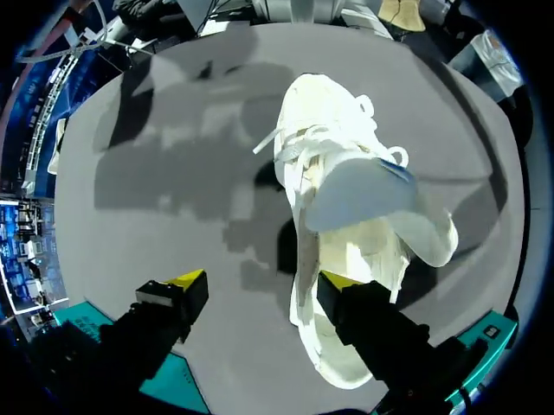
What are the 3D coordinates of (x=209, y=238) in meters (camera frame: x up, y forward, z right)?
(-0.037, 0.209, -0.075)

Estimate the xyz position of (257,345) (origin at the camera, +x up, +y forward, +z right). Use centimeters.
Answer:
(-19.2, 20.0, -1.9)

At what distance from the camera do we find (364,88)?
19.0 cm

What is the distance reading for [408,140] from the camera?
18.3 centimetres

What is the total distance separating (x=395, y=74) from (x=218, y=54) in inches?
11.44

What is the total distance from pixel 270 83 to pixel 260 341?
0.349 meters

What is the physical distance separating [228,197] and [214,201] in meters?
0.019

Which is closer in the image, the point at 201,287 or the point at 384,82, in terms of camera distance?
the point at 201,287

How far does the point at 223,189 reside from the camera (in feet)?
0.680

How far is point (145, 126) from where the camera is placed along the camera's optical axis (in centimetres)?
22.5

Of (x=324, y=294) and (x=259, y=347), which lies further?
(x=259, y=347)

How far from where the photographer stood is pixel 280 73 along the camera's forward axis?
0.203m

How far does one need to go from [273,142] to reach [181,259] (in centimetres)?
18.8

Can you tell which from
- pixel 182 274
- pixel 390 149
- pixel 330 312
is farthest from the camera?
pixel 182 274

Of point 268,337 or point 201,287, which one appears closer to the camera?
point 201,287

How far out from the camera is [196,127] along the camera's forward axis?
0.213 metres

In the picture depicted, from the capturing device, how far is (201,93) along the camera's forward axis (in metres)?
0.215

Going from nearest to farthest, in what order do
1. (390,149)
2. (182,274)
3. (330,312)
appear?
1. (330,312)
2. (390,149)
3. (182,274)

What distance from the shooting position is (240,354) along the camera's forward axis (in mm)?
203

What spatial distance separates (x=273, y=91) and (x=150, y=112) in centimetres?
20.6

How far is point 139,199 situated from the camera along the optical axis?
0.223 m

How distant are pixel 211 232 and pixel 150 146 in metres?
0.166

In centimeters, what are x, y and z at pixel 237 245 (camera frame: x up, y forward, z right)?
(-4.4, 20.5, -3.9)
